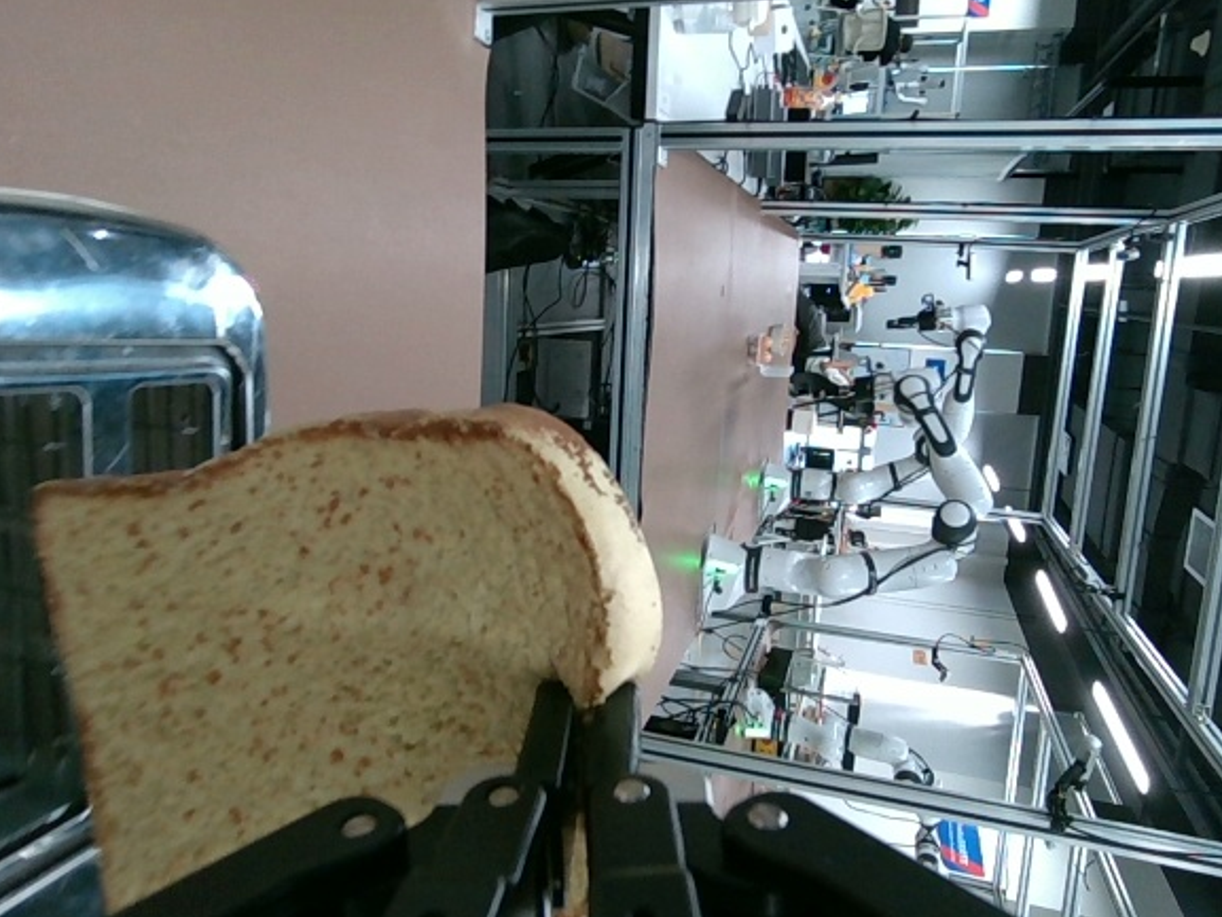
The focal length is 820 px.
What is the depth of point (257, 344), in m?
0.318
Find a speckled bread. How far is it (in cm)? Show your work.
Location: (308, 619)
Edge pixels: (74, 698), (653, 571)
Apparent size = √((653 - 74)² + (698 - 571)²) = 593 px
Physical size ≈ 12.2 cm
Distance = focal length × physical size / apparent size = 820 × 12.2 / 593 = 16.9 cm
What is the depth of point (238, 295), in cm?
30.5
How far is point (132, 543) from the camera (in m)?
0.164
